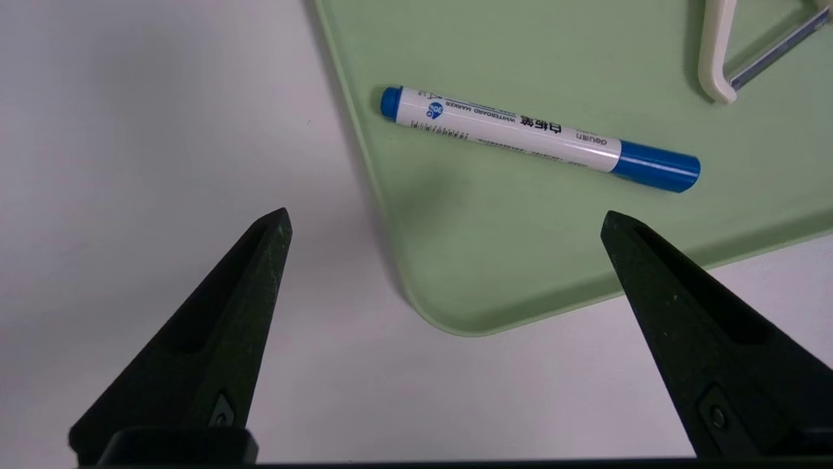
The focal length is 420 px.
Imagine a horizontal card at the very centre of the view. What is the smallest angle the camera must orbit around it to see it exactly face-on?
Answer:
8 degrees
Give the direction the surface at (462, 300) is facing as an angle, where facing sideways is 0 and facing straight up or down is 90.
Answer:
89 degrees
